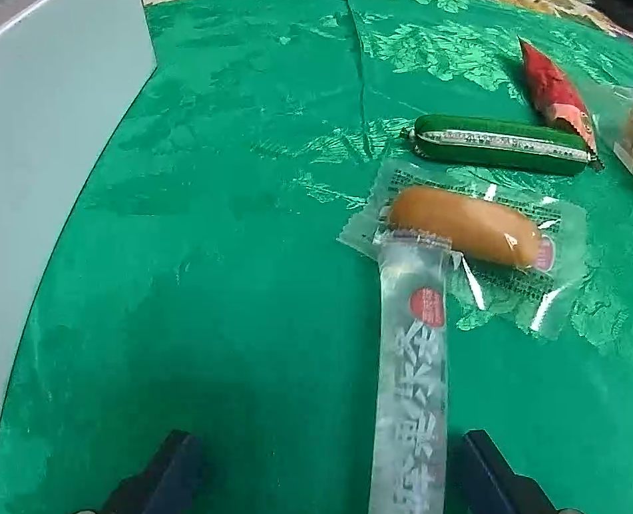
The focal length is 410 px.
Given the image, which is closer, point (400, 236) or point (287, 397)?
point (287, 397)

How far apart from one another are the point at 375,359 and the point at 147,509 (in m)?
0.086

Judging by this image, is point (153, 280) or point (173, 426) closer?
point (173, 426)

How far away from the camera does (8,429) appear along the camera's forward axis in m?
0.116

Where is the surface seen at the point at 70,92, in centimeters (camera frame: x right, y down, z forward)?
(-12.6, -9.1, 17.5)

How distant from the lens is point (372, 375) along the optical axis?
0.421ft

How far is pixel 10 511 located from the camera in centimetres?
9.6

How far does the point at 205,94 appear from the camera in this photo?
244 mm

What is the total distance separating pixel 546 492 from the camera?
0.327ft

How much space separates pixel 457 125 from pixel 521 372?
0.119 metres

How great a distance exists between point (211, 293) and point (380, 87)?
0.170 meters

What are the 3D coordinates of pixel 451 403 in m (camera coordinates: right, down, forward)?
(0.044, 0.046, 0.121)

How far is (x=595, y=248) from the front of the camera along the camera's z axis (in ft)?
0.528

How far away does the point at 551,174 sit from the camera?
19.2 cm

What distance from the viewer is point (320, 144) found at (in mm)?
204

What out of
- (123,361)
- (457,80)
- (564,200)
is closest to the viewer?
(123,361)

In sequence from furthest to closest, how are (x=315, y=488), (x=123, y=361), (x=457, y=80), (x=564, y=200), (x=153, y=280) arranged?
(x=457, y=80), (x=564, y=200), (x=153, y=280), (x=123, y=361), (x=315, y=488)

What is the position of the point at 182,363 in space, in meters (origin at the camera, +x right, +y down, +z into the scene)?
(-0.047, 0.035, 0.133)

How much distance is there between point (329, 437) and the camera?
0.116m

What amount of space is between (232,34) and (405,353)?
0.310 meters

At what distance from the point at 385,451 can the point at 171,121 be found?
0.697 feet

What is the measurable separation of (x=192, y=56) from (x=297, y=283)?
237 millimetres

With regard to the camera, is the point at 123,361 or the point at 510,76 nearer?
the point at 123,361
